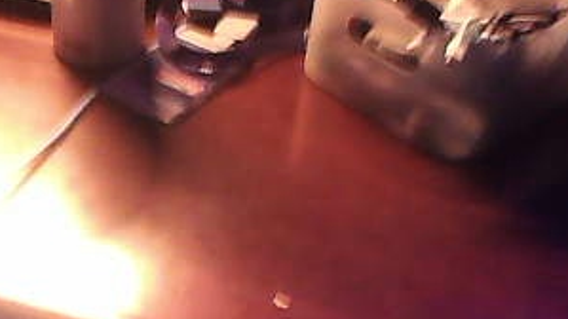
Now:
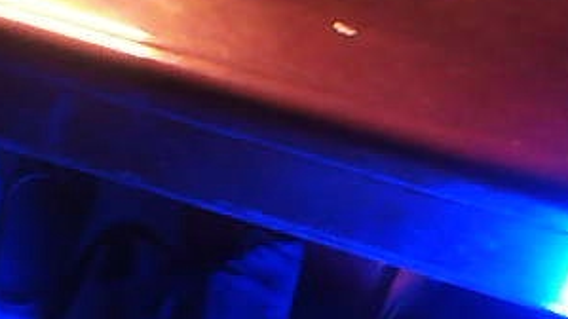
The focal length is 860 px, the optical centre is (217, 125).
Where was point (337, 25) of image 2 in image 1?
[275, 300]
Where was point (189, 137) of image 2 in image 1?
out of view
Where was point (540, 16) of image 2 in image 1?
[427, 281]
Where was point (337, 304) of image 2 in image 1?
out of view
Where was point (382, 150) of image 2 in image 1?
out of view
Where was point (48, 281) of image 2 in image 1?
out of view
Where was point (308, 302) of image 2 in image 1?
out of view
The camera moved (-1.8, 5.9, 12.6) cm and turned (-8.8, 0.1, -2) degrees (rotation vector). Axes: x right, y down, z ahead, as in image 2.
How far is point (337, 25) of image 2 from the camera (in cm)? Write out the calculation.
Same point in image 1: (275, 300)
Lens distortion: small
Corrected for the turn = (275, 300) rotated by (8.8, -0.1, 2) degrees = (269, 167)
Parallax in y = 167 - 25 = 142 px
Pixels from centre = 167 - 125 = 42 px
Depth = (focal length * move down - pixels from centre * move ahead) / parallax = (860 * 5.9 - 42 * 12.6) / 142 = (5074 - 529.2) / 142 = 4544.8 / 142 = 32.0 cm
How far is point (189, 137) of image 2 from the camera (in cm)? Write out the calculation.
Same point in image 1: out of view, so can't triangulate
Estimated depth ≈ 30.4 cm
